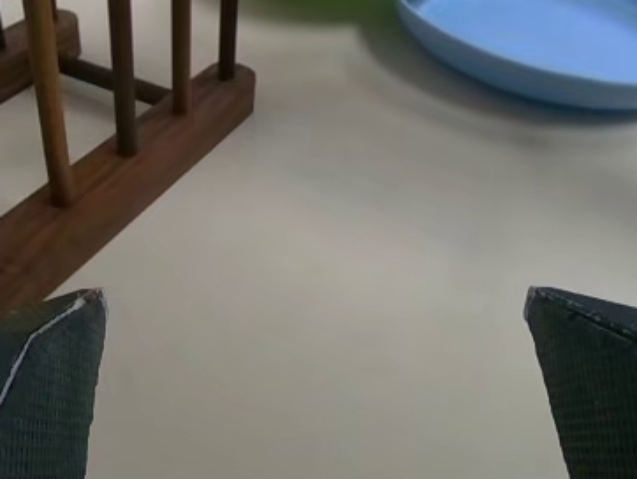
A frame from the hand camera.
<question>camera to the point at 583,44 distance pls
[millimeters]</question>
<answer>416 mm</answer>
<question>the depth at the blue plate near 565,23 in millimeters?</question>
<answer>440 mm</answer>
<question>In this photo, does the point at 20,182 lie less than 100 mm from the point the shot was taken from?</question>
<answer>no</answer>
